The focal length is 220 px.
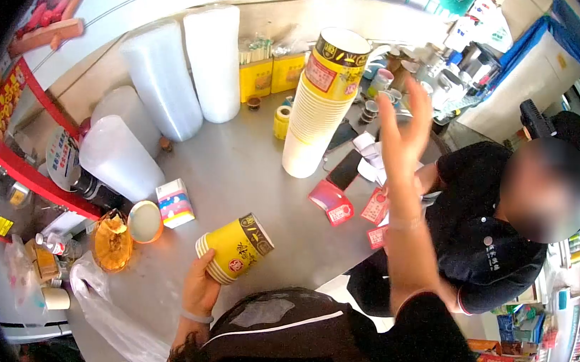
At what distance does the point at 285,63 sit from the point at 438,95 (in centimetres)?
76.7

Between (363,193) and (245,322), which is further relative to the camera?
(363,193)

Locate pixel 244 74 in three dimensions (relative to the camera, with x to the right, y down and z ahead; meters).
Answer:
(-0.157, -0.358, 0.660)

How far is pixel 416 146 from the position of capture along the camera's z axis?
10.13 inches

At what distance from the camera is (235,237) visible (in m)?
0.388

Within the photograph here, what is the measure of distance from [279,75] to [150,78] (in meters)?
0.455

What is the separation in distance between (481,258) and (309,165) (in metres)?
0.543

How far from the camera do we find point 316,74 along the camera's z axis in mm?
341

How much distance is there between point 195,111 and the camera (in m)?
0.667

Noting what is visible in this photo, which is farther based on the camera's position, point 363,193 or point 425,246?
point 363,193

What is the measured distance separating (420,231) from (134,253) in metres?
0.807

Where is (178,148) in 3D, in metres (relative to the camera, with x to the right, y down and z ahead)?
(-0.439, -0.131, 0.776)

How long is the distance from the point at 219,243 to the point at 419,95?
0.415m

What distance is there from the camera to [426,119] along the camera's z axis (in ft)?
0.816

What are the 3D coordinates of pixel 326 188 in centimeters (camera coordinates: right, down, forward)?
(11.7, 2.3, 69.0)

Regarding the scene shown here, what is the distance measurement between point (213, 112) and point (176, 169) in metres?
0.292

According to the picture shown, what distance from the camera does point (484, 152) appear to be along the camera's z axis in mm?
419

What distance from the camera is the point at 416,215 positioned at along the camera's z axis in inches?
11.02

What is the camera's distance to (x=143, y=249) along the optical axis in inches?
22.92

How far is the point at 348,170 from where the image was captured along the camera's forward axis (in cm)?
71.6
